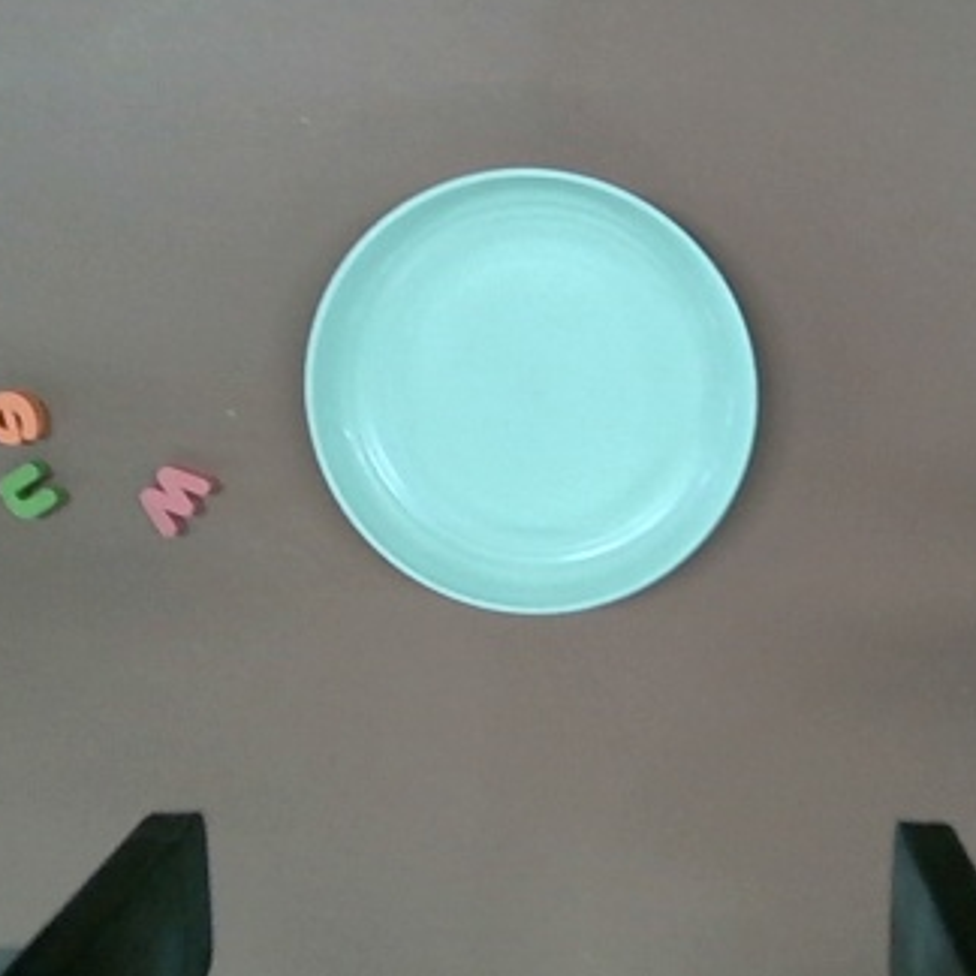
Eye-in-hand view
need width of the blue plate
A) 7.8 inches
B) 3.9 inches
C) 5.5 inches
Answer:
A) 7.8 inches
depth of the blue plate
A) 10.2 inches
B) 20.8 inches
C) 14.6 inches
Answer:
B) 20.8 inches
